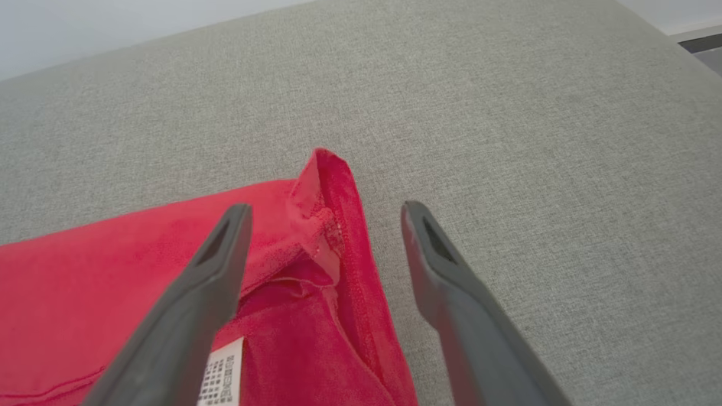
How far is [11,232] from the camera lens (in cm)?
22.0

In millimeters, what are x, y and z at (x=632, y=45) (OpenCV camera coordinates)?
(207, -121, 294)

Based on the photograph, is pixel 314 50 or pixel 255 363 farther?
pixel 314 50

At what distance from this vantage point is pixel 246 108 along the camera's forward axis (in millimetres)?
269

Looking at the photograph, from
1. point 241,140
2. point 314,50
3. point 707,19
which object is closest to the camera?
point 241,140

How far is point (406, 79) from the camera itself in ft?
0.90

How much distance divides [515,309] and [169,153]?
23.0 centimetres

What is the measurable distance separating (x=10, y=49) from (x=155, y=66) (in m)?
0.35

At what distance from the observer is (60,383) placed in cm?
16.4

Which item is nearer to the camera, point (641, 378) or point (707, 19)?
point (641, 378)

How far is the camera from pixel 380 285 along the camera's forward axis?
0.18m

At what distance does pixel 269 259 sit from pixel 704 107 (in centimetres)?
29.2

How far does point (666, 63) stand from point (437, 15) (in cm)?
17.6

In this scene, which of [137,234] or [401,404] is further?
[137,234]

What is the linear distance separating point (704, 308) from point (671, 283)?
0.64 inches

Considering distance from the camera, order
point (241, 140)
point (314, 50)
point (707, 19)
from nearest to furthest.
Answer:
point (241, 140) → point (314, 50) → point (707, 19)

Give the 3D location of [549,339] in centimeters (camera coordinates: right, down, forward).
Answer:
(8.5, 6.2, 17.3)

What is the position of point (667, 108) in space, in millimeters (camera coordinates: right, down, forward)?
(199, -62, 250)

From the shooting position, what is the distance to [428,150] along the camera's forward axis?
0.23m

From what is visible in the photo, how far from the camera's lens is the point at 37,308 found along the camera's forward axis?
0.19 m

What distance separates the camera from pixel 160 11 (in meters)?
0.49

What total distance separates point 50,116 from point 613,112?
41.9cm

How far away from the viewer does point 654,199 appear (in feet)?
0.69
